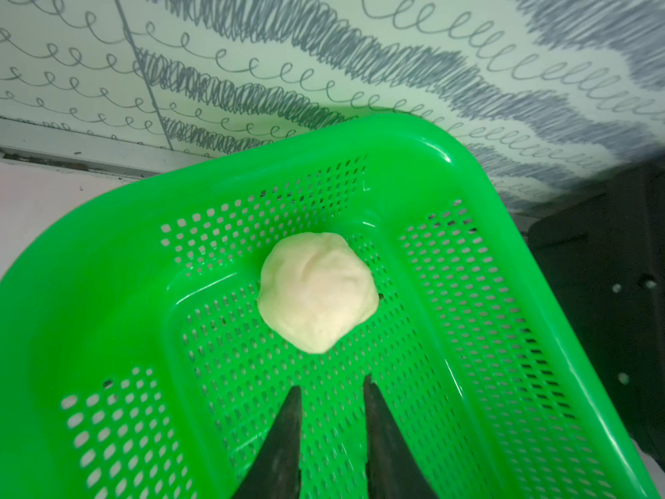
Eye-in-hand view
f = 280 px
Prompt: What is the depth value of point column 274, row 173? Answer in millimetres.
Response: 143 millimetres, roughly.

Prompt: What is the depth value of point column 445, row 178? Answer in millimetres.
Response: 190 millimetres, roughly.

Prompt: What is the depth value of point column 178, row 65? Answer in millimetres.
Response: 161 millimetres, roughly.

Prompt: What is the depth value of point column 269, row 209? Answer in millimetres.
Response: 167 millimetres, roughly.

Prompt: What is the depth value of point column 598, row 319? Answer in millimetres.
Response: 222 millimetres, roughly.

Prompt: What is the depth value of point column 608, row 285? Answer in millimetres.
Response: 222 millimetres, roughly.

